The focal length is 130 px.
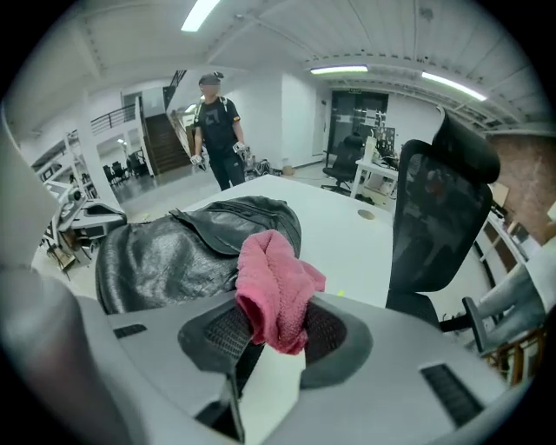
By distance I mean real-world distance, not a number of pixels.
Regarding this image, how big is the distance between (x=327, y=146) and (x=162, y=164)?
5.964m

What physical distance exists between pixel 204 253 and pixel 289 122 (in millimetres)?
3544

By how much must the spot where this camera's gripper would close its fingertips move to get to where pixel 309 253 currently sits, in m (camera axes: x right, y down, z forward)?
(0.076, 0.003, 0.160)

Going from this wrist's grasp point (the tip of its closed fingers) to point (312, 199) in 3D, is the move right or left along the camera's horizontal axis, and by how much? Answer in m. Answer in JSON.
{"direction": "right", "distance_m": 0.133}

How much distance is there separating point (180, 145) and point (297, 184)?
5.932 meters

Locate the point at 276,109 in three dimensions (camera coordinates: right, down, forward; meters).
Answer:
(-0.001, -2.622, 2.362)

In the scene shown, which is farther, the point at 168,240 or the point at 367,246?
the point at 367,246

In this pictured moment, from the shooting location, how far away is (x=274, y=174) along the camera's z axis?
3054 millimetres

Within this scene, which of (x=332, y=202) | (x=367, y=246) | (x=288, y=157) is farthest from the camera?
(x=288, y=157)

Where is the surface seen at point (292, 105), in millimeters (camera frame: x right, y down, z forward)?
(365, -2831, 2428)

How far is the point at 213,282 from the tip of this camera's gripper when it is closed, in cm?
6.0

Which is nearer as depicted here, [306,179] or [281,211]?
[281,211]

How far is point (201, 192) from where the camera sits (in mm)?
2394

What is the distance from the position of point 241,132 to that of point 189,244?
1.406 m

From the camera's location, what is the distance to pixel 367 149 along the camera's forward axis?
1.090 metres

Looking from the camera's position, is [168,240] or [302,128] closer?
[168,240]

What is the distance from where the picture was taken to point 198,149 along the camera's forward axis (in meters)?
1.132

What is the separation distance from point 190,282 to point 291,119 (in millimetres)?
3644

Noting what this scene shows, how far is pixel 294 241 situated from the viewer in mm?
199

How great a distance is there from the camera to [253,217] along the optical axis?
1.037 ft

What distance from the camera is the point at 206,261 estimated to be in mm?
138

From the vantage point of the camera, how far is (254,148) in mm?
3293

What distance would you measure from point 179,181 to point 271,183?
3.617 m

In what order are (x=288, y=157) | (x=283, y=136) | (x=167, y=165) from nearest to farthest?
(x=283, y=136) → (x=288, y=157) → (x=167, y=165)

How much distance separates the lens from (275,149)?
292.1 centimetres

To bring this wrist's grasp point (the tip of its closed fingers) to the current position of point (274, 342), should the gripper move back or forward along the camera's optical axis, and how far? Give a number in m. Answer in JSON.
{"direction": "back", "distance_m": 0.034}

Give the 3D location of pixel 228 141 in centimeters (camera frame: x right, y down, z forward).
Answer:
(-48.3, -86.0, 114.9)
